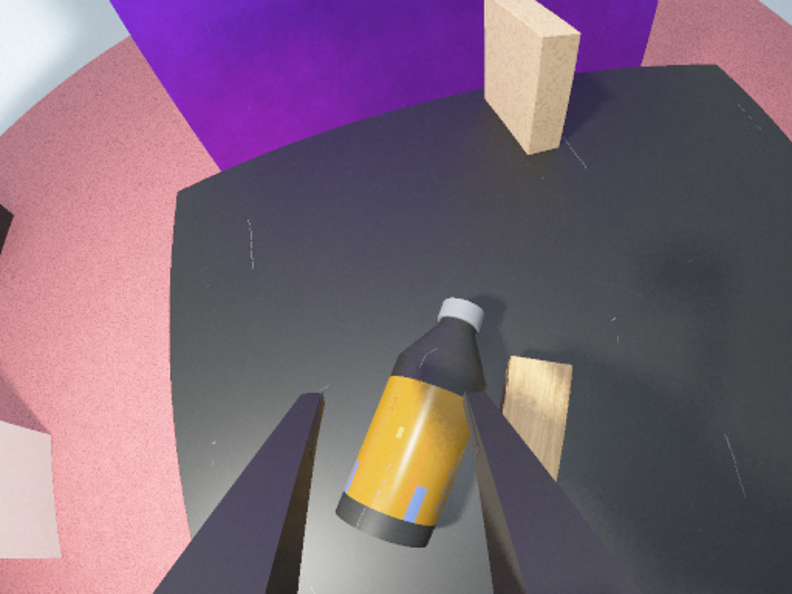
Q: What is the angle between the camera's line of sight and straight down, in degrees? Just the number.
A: 26
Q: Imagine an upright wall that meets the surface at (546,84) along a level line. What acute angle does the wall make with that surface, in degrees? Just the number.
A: 0
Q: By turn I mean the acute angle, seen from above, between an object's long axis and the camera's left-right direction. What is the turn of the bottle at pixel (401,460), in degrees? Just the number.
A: 69
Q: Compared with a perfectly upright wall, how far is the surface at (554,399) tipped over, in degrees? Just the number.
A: 90
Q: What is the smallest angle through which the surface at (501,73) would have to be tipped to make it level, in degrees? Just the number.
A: 90
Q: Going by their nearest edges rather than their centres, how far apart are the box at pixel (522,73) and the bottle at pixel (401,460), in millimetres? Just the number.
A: 192
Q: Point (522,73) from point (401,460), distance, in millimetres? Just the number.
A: 323
